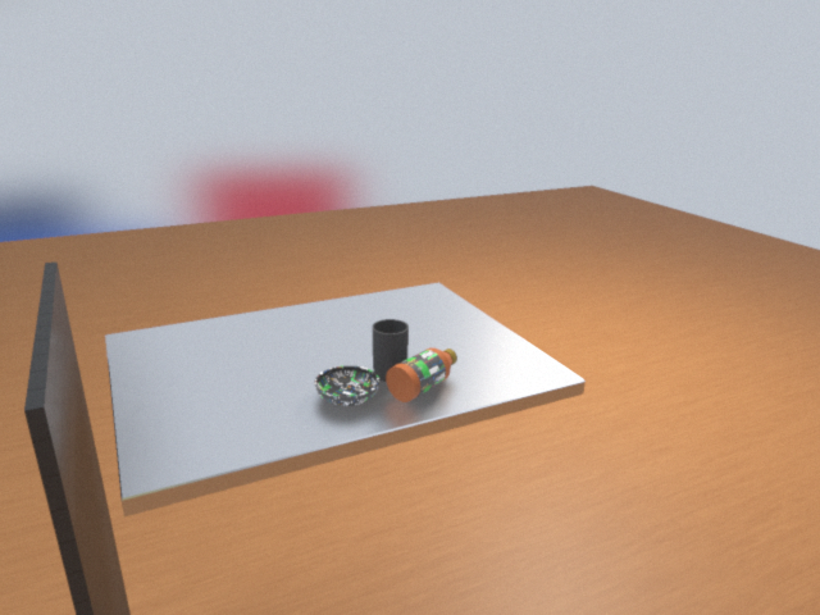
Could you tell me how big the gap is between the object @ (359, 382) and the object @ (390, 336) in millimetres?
17
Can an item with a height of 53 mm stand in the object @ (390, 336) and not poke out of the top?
yes
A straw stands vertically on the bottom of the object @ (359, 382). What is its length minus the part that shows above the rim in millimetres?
23
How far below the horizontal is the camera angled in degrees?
23
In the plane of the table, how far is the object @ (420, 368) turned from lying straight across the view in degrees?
50
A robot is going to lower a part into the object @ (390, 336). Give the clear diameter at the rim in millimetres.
58
